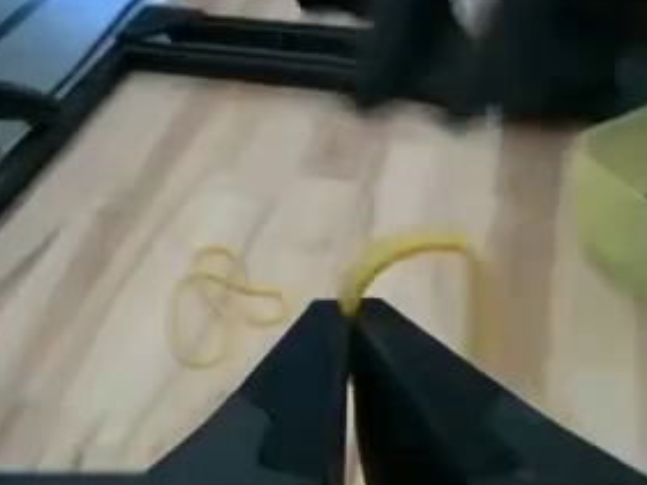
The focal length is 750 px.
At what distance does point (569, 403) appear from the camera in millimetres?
382

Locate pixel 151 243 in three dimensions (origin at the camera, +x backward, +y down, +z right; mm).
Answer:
(-475, 0, -111)

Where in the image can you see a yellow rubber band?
(410, 252)

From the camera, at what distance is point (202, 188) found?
0.514 metres

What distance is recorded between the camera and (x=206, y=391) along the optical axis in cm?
39.2

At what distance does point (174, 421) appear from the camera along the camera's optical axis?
1.246 feet

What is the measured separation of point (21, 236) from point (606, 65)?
39.2 cm

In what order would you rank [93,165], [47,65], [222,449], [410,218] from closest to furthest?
[222,449]
[410,218]
[93,165]
[47,65]

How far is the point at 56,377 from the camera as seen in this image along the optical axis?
40.1 centimetres

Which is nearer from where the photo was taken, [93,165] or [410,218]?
[410,218]

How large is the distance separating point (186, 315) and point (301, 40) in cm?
30.5

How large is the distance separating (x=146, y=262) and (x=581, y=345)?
25.6 cm

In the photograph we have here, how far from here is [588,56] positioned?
20.8 centimetres

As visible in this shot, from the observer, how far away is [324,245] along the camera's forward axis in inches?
18.44

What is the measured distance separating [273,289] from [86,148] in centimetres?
20.8

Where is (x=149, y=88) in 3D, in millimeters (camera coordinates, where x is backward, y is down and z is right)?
(-611, -128, -146)

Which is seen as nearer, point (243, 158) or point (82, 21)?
point (243, 158)

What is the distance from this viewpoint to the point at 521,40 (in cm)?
18.5
